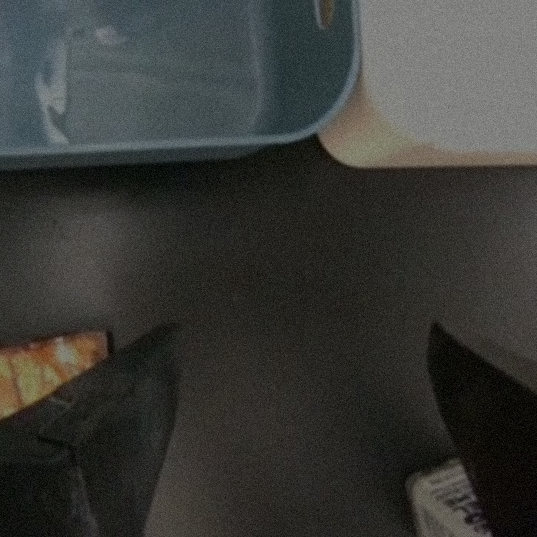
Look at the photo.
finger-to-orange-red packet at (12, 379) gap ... 15 cm
